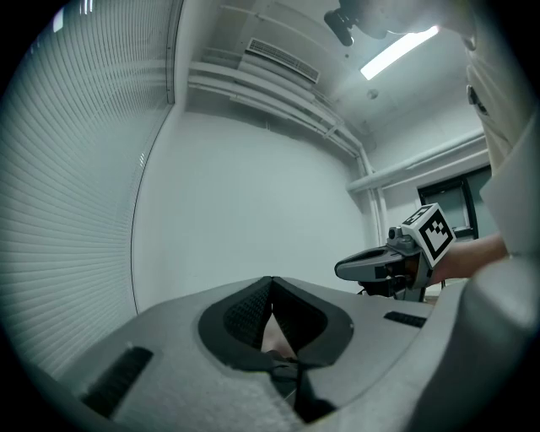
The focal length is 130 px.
[request] Which has the larger distance to the camera, the spot at (302, 253) or the spot at (209, 230)?
[reply] It's the spot at (302, 253).
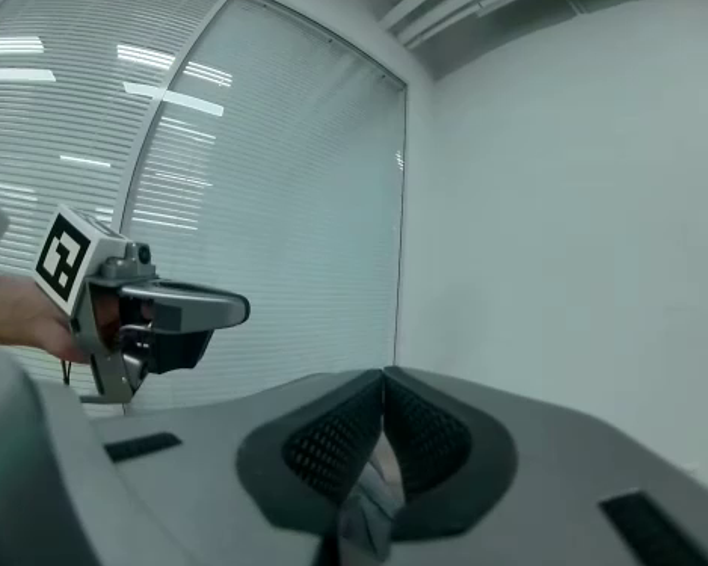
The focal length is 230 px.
[request] Which has the larger distance to the camera, the spot at (441, 94) or the spot at (542, 73)?
[reply] It's the spot at (441, 94).
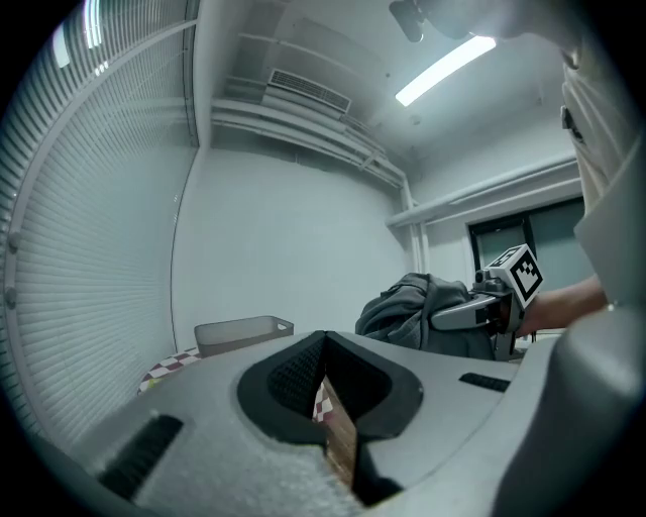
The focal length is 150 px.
[request] Which has the larger distance to the camera, the spot at (399, 224) or the spot at (227, 257)?
[reply] It's the spot at (399, 224).
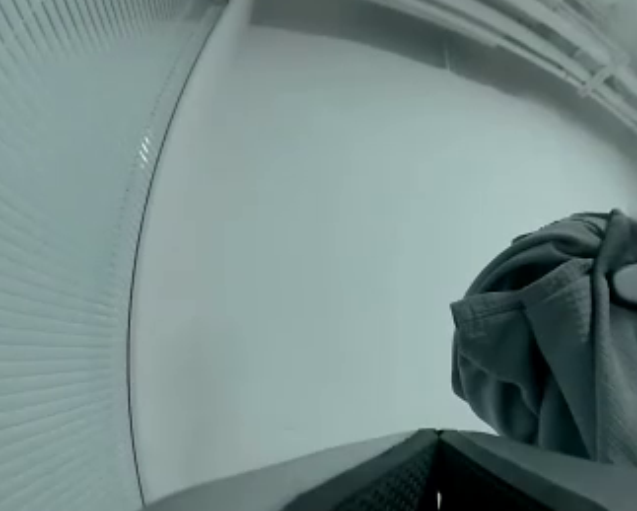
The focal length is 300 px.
[request] Which has the larger distance to the camera, the spot at (434, 111) or the spot at (553, 289)?
[reply] It's the spot at (434, 111).
